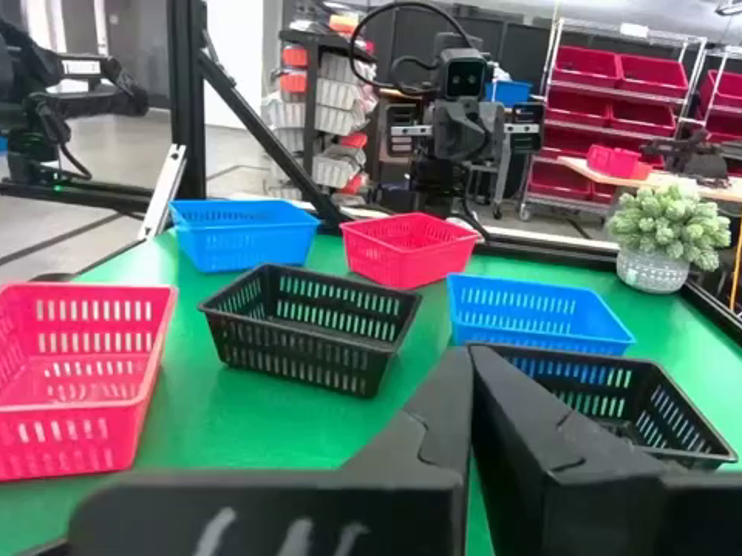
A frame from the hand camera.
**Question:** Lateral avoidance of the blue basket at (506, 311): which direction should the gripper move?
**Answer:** Left

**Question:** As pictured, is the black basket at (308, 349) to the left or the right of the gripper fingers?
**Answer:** Left

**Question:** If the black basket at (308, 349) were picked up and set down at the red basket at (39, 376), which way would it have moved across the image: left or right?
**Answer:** Left

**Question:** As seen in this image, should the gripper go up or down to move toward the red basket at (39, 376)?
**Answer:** Down

